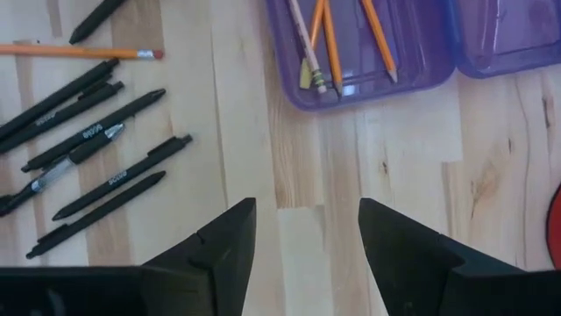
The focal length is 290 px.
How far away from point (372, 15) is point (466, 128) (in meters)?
0.134

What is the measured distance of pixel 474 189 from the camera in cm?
26.2

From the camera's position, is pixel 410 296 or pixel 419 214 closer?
pixel 410 296

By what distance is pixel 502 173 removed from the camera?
0.858ft

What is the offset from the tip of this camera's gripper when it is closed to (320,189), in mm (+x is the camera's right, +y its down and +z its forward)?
(25, 8, 152)

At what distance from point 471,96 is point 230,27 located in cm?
22.8

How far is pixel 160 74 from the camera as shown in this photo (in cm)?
25.6

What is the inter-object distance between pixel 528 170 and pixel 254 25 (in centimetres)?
28.5

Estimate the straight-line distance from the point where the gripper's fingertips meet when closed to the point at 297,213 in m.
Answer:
0.155

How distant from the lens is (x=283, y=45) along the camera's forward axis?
25.1 centimetres

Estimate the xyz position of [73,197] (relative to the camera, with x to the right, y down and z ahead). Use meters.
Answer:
(-0.190, 0.035, 0.258)

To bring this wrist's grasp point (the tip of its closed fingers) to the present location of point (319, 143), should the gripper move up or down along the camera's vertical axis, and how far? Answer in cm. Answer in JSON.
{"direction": "up", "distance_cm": 3.3}

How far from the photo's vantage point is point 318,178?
0.854 feet

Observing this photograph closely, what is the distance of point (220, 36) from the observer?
0.255 metres

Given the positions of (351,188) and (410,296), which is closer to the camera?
(410,296)

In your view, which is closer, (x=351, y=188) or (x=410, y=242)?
(x=410, y=242)

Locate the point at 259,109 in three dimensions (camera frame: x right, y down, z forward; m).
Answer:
(-0.020, -0.045, 0.258)

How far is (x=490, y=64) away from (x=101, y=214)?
36.9cm

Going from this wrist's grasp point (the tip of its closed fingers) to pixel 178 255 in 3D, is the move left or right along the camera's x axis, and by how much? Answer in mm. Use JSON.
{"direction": "left", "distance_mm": 33}

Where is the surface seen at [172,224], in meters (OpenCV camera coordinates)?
(-0.100, 0.059, 0.260)

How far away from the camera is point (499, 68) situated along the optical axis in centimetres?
24.3

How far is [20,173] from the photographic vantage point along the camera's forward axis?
0.257 meters

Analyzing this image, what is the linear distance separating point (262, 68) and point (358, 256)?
0.193 meters

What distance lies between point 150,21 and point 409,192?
0.282m

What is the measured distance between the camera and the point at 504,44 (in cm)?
25.3
